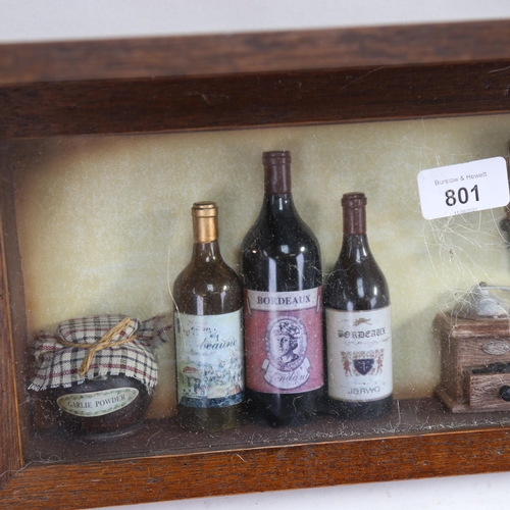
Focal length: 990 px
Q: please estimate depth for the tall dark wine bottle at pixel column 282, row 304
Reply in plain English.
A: Around 42 cm.
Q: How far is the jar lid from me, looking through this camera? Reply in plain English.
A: Its depth is about 42 cm.
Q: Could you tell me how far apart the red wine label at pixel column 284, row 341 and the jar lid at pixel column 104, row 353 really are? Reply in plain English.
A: Roughly 8 cm in a straight line.
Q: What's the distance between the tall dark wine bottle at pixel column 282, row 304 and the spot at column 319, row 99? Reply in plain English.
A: Around 9 cm, point to point.
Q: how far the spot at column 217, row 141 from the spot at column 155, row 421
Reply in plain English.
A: Straight line: 12 cm.
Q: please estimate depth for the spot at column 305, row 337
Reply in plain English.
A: 42 cm from the camera.
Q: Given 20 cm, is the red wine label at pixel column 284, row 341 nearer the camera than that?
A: no
